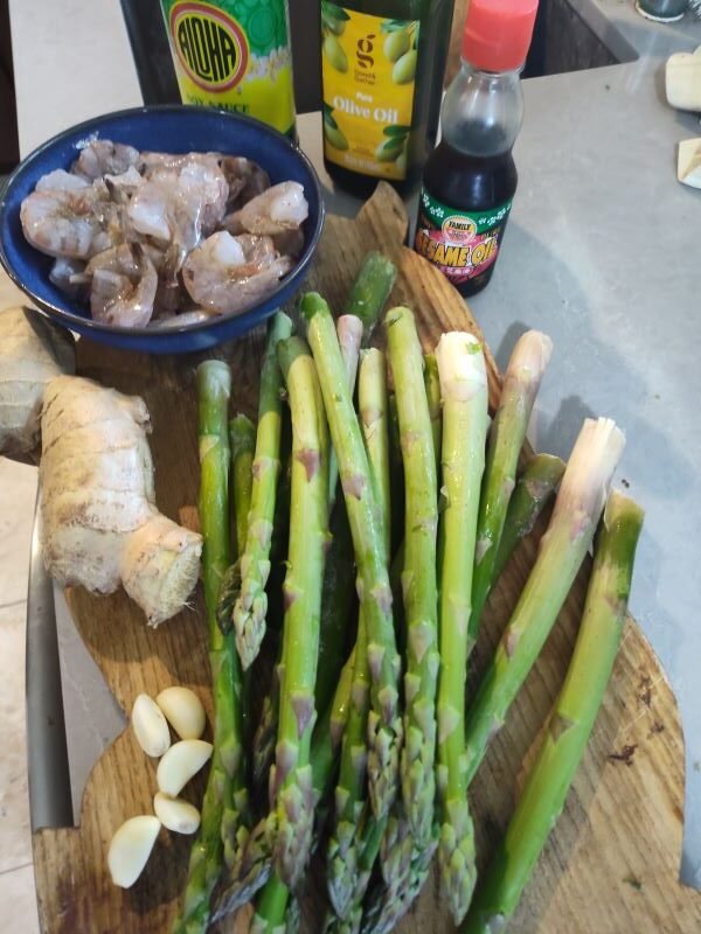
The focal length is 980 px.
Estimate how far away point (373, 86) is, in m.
0.422
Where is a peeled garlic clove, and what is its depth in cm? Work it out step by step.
Pixel: (131, 849)
Opposite edges: (116, 884), (146, 814)
Apparent size = sqrt((146 - 116)^2 + (884 - 814)^2) = 76 px
True size: about 2.5 cm
Depth = focal length * true size / apparent size = 980 * 2.5 / 76 = 32.2 cm
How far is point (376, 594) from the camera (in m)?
0.332
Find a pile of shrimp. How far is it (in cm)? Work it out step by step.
Pixel: (165, 232)
Opposite edges: (22, 225), (303, 239)
Apparent size = sqrt((303 - 22)^2 + (239 - 225)^2) = 281 px
True size: about 11.3 cm
Depth = focal length * true size / apparent size = 980 * 11.3 / 281 = 39.4 cm
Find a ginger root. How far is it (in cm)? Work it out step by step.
Pixel: (110, 500)
Opposite edges: (61, 376), (157, 624)
Apparent size = sqrt((157 - 61)^2 + (624 - 376)^2) = 266 px
True size: about 9.7 cm
Depth = focal length * true size / apparent size = 980 * 9.7 / 266 = 35.7 cm
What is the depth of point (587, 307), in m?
0.462
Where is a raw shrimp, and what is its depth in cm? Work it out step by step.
Pixel: (233, 271)
Opposite edges: (185, 283), (289, 258)
Apparent size = sqrt((289 - 185)^2 + (283 - 258)^2) = 107 px
True size: about 4.2 cm
Depth = focal length * true size / apparent size = 980 * 4.2 / 107 = 38.5 cm
